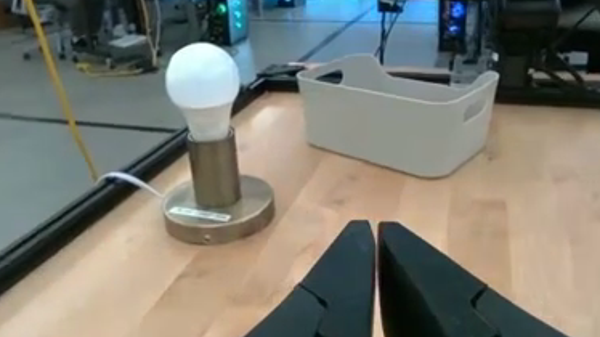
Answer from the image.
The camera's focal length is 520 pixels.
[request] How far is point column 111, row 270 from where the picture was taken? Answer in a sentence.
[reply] The range from the camera to point column 111, row 270 is 41.4 cm.
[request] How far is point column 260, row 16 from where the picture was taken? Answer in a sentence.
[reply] The range from the camera to point column 260, row 16 is 505.8 cm.
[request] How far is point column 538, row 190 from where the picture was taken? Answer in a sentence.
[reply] The range from the camera to point column 538, row 190 is 48.9 cm.
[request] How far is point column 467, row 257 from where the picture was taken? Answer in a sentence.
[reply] The range from the camera to point column 467, row 257 is 40.1 cm.
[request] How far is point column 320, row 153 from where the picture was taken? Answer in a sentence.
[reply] The range from the camera to point column 320, row 153 is 59.8 cm.
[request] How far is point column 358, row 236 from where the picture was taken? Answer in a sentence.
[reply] The range from the camera to point column 358, row 236 is 9.7 cm.
